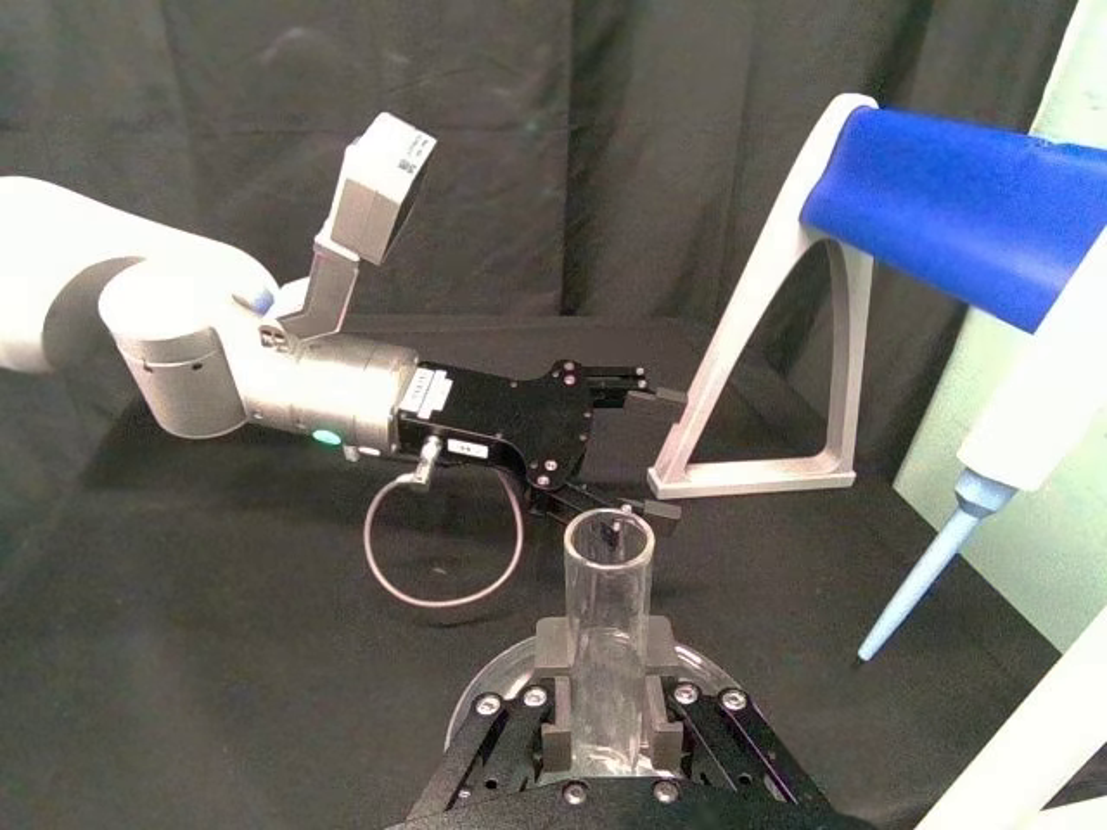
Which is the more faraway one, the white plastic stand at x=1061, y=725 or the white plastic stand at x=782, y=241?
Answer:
the white plastic stand at x=782, y=241
